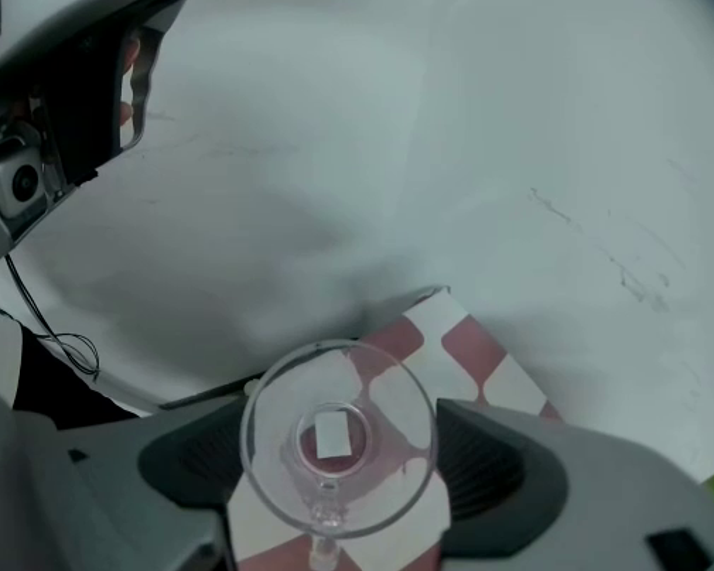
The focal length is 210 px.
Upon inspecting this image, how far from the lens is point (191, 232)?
266 millimetres

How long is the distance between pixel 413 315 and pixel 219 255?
31.3 centimetres

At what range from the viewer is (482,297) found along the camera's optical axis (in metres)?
0.29

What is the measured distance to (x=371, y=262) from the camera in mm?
494

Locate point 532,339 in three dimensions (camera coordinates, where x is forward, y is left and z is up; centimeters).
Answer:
(23.4, -23.1, -6.8)

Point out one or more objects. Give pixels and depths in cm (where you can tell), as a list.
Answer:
- clear glass cup (337, 440)
- red-and-white checked table (488, 361): 19.6 cm

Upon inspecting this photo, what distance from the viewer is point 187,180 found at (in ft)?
0.72

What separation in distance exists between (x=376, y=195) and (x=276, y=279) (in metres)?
0.25

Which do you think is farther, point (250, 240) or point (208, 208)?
point (250, 240)

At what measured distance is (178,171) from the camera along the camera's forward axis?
0.680 feet

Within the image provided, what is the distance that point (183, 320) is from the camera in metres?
0.35

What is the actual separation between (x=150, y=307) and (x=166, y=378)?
0.942ft

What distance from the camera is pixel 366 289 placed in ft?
1.83

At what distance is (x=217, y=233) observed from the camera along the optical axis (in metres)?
0.29

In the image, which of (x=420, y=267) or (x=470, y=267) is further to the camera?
(x=420, y=267)

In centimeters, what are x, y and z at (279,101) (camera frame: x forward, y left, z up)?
(21.5, 9.4, 23.9)

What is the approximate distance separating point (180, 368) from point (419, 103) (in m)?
0.78

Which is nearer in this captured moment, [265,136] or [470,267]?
[265,136]
